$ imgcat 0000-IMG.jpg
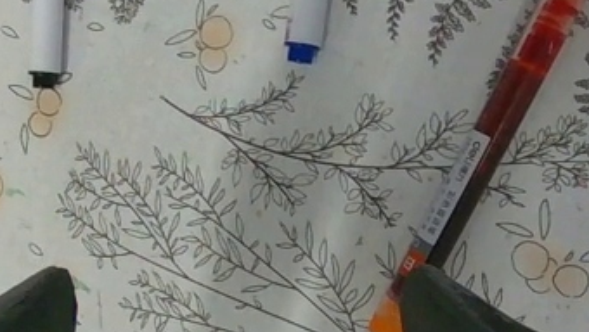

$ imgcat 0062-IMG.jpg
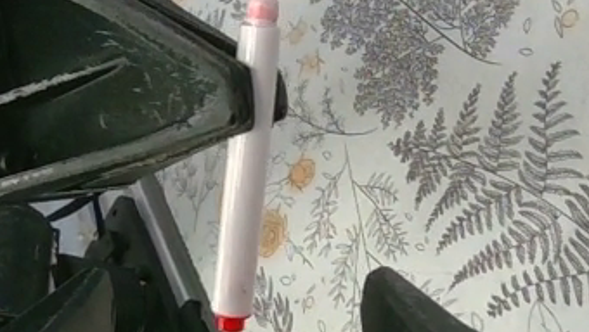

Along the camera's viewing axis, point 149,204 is 53.3 centimeters out.
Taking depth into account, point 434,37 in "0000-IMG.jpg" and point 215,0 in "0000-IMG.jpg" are 6.3 centimeters apart.
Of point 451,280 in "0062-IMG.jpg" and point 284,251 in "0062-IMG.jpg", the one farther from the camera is point 284,251 in "0062-IMG.jpg".
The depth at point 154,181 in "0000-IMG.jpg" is 22.2 centimeters.
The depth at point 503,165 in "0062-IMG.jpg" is 31.9 centimeters.
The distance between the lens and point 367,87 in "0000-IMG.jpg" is 20.2 centimeters.
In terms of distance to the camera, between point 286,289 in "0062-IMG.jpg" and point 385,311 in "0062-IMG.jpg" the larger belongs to point 286,289 in "0062-IMG.jpg".
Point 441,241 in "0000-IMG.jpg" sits 19.2 centimeters from the camera.
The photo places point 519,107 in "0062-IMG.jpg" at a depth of 32.1 centimeters.
